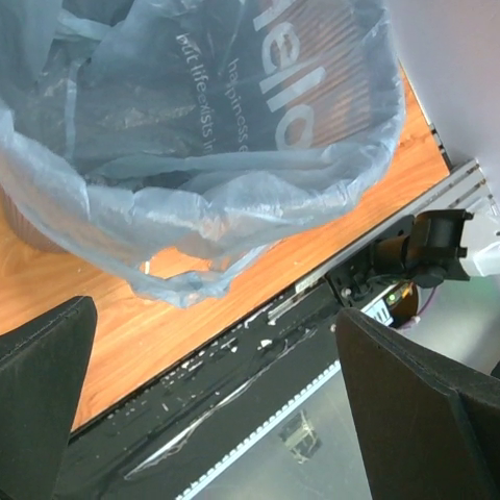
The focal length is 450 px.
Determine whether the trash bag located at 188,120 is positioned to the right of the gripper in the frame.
No.
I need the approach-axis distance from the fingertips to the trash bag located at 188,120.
28.6 cm.
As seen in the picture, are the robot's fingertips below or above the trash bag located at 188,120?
Below.
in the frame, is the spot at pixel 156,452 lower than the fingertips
Yes.
